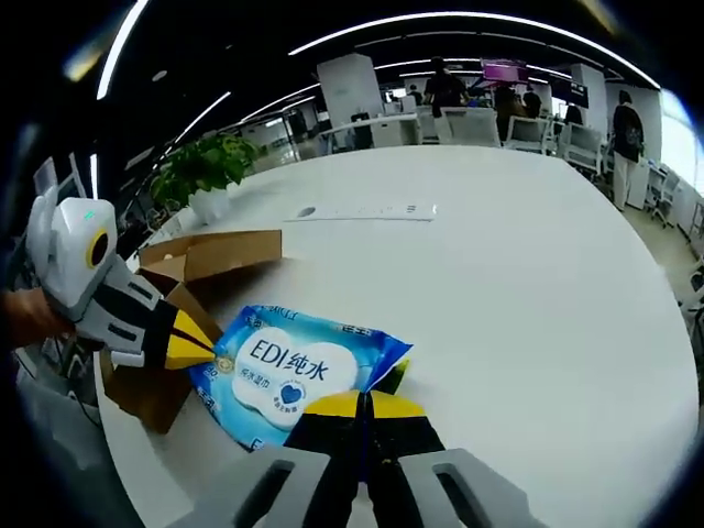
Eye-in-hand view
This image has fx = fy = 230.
* **camera distance difference the flat strip at (364, 210) vs pixel (539, 226):** 5.3 inches
* **pixel (514, 311) farther than pixel (543, 351) by:** 1.5 inches
* **pixel (251, 119) depth value:** 177.7 inches
* **pixel (281, 215) depth (from camera):** 19.3 inches
* **camera-to-pixel (319, 378) distance:** 5.7 inches
* **depth to pixel (301, 221):** 16.9 inches
